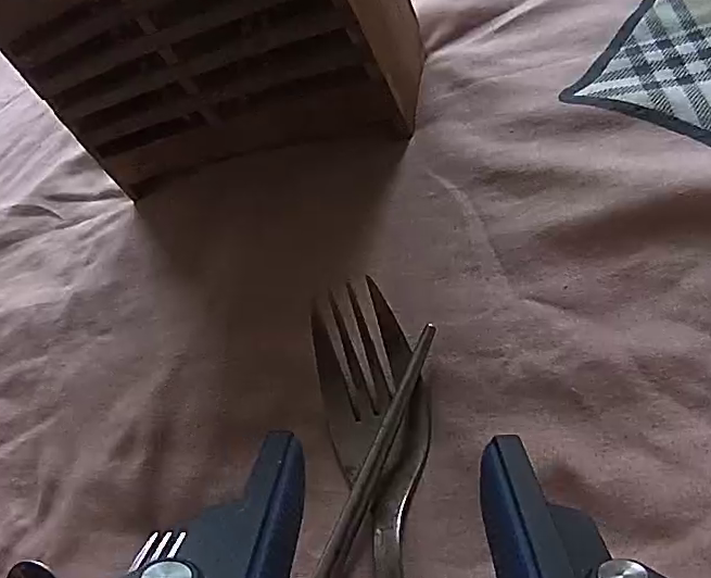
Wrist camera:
Work out how far the spot at pixel (654, 281) is from the camera's viewpoint.
[1] 10.0 inches [2] 6.3 inches [3] 15.9 inches [4] 25.4 inches
2
Depth-wise, the fork near (373, 392) or the spot at pixel (549, 567): which comes first?
[1] the fork near (373, 392) [2] the spot at pixel (549, 567)
2
Depth reading at the spot at pixel (593, 441)?
[1] 5.6 inches [2] 3.6 inches
1
Find the distance between the spot at pixel (478, 262) and the camera.
[1] 34.4 inches [2] 16.0 inches [3] 7.4 inches [4] 3.5 inches
3
From the camera, how far is the spot at pixel (703, 388)?
[1] 2.8 inches [2] 5.4 inches [3] 1.4 inches [4] 0.7 inches
2
